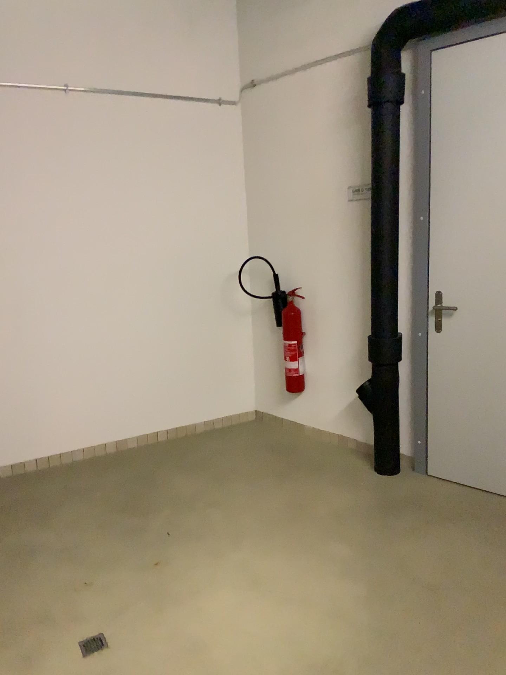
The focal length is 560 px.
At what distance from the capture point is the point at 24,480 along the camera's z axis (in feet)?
11.4

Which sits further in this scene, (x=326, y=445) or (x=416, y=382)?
(x=326, y=445)

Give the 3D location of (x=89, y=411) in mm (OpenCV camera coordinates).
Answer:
(-1099, 550, 3791)

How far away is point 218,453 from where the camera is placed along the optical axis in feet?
12.3

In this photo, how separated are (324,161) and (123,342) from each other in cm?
179

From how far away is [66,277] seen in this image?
3.59 metres

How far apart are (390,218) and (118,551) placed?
2.18 m

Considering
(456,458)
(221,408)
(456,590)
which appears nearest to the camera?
(456,590)

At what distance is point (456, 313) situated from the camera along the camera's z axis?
3.02 meters

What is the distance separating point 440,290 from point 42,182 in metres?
2.45

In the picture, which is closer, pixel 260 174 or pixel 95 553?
pixel 95 553

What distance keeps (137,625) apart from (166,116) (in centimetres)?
304

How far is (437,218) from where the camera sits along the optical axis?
3.00 meters

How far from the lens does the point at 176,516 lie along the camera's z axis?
296 cm

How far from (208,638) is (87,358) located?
2127 mm

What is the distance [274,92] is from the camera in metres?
3.77

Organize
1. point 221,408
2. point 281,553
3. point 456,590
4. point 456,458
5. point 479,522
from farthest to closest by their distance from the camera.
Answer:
point 221,408 → point 456,458 → point 479,522 → point 281,553 → point 456,590

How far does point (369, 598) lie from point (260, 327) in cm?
233

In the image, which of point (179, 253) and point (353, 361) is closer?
point (353, 361)

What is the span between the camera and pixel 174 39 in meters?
3.72

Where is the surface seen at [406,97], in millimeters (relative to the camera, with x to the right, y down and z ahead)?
(801, -1210, 2914)

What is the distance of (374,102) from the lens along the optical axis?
299 cm

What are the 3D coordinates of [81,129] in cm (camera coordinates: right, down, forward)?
(-107, -126, 352)
